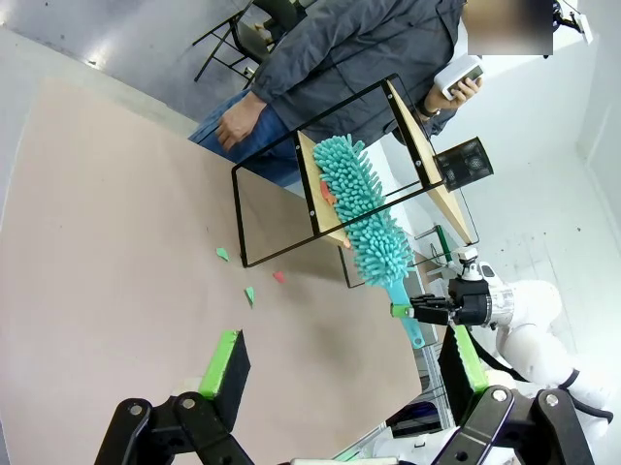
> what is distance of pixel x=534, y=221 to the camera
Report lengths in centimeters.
305.0 cm.
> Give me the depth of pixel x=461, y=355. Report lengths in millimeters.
114 mm.
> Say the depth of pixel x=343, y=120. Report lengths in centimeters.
83.0 cm.
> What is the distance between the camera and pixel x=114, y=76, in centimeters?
174.2 cm.
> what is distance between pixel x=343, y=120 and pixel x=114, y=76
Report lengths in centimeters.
170.4 cm.
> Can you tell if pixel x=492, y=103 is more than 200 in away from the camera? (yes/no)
No.
